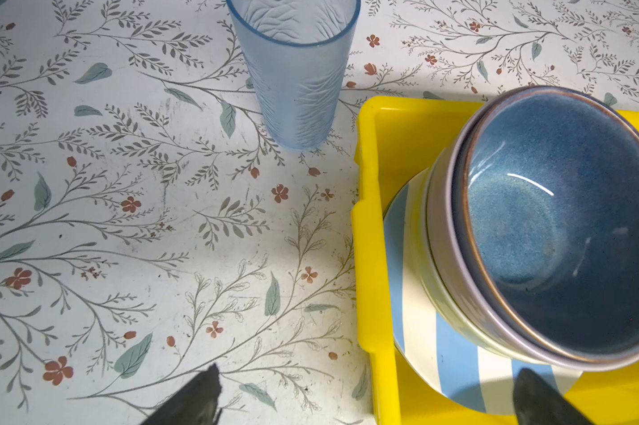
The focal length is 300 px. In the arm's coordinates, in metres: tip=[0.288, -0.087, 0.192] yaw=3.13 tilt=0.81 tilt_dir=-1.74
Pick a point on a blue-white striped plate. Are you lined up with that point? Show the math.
Blue-white striped plate: pixel (458, 364)
Where the gripper would land if lowered vertically: (325, 349)
Error right in the picture ≈ 0.099 m
Error up in the picture ≈ -0.010 m
Picture right, in the arm's axes = (cos(yaw), sin(yaw)) = (cos(3.13), sin(3.13)) = (-1.000, 0.012)
Picture up, in the arm's axes = (-sin(yaw), cos(yaw)) = (-0.012, -1.000)
Move = error right × picture right + error up × picture up = 0.099 × (-1.000, 0.012) + (-0.010) × (-0.012, -1.000) = (-0.099, 0.011) m
Target = tip + move = (0.288, -0.087) + (-0.099, 0.011) = (0.189, -0.076) m
Distance to move = √((-0.099)² + 0.011²) = 0.100 m
Lined up (within 0.02 m)? 0.100 ≥ 0.02, so no
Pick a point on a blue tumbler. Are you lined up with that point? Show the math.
Blue tumbler: pixel (300, 55)
Where the gripper would land if lowered vertically: (325, 349)
Error right in the picture ≈ -0.029 m
Error up in the picture ≈ 0.163 m
Picture right, in the arm's axes = (cos(yaw), sin(yaw)) = (cos(3.13), sin(3.13)) = (-1.000, 0.012)
Picture up, in the arm's axes = (-sin(yaw), cos(yaw)) = (-0.012, -1.000)
Move = error right × picture right + error up × picture up = -0.029 × (-1.000, 0.012) + 0.163 × (-0.012, -1.000) = (0.027, -0.163) m
Target = tip + move = (0.288, -0.087) + (0.027, -0.163) = (0.315, -0.250) m
Distance to move = √(0.027² + (-0.163)²) = 0.165 m
Lined up (within 0.02 m)? 0.165 ≥ 0.02, so no
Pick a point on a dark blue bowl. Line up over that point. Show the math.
Dark blue bowl: pixel (569, 225)
Where the gripper would land if lowered vertically: (325, 349)
Error right in the picture ≈ 0.168 m
Error up in the picture ≈ 0.081 m
Picture right, in the arm's axes = (cos(yaw), sin(yaw)) = (cos(3.13), sin(3.13)) = (-1.000, 0.012)
Picture up, in the arm's axes = (-sin(yaw), cos(yaw)) = (-0.012, -1.000)
Move = error right × picture right + error up × picture up = 0.168 × (-1.000, 0.012) + 0.081 × (-0.012, -1.000) = (-0.169, -0.079) m
Target = tip + move = (0.288, -0.087) + (-0.169, -0.079) = (0.119, -0.166) m
Distance to move = √((-0.169)² + (-0.079)²) = 0.187 m
Lined up before moving (within 0.02 m)? 0.187 ≥ 0.02, so no
